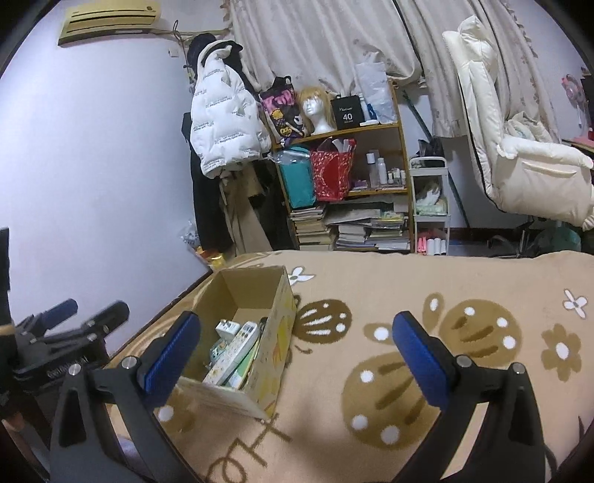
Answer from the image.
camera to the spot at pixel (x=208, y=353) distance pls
roughly 358 millimetres
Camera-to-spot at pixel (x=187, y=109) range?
roughly 1243 millimetres
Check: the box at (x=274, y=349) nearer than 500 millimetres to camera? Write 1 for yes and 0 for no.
1
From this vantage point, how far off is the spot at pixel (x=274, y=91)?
roughly 966 millimetres
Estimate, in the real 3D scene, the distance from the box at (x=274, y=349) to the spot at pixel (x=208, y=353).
roughly 144 millimetres
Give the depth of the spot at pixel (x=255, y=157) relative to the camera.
roughly 1014 millimetres
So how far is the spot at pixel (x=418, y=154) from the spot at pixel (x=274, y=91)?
roughly 832 millimetres
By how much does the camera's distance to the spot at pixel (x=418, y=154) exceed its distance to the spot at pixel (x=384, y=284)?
roughly 589 millimetres
